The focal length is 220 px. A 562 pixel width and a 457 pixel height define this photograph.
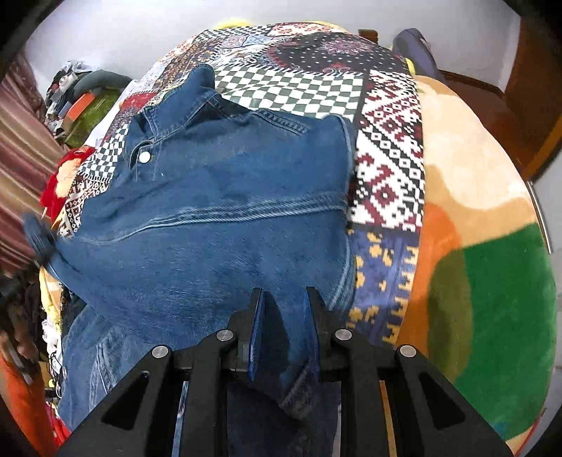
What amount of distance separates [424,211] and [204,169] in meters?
0.20

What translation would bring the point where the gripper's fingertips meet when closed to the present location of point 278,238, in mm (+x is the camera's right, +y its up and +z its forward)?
(-4, 36, 12)

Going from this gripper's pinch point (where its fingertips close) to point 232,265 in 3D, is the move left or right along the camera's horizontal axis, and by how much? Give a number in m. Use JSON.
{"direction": "left", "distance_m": 0.034}

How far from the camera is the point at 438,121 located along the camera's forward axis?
0.537 feet

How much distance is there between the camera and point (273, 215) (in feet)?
0.48

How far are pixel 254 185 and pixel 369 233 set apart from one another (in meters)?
0.09

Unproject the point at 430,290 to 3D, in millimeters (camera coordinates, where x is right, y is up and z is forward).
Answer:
(99, -36, 117)

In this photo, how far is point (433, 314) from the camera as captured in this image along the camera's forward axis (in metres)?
0.11

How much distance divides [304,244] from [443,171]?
0.462 feet

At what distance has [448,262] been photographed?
11.9cm

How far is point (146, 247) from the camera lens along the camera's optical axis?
0.545ft

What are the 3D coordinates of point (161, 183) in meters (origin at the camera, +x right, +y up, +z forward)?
(-0.145, 0.063, 0.222)

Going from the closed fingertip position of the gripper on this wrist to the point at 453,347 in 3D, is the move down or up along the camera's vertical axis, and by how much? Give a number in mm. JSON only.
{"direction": "down", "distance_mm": 36}

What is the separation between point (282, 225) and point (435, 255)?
11.1cm

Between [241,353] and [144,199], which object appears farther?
[144,199]

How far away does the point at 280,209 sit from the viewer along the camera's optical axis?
5.79 inches

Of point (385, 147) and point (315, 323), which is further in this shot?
point (385, 147)

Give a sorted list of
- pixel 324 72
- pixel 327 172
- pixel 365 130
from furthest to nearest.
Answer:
pixel 324 72
pixel 365 130
pixel 327 172

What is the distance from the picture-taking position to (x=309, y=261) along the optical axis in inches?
5.41

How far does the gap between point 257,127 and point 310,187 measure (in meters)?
0.11

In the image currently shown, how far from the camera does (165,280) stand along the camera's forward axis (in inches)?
5.52

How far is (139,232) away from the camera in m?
0.18

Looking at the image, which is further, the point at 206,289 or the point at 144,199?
the point at 144,199

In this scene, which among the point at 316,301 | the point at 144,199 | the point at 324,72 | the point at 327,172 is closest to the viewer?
the point at 316,301

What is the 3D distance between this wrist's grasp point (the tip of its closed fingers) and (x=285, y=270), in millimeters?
16

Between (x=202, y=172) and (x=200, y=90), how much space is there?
0.12m

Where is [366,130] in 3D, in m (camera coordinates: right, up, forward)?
(0.082, 0.105, 0.184)
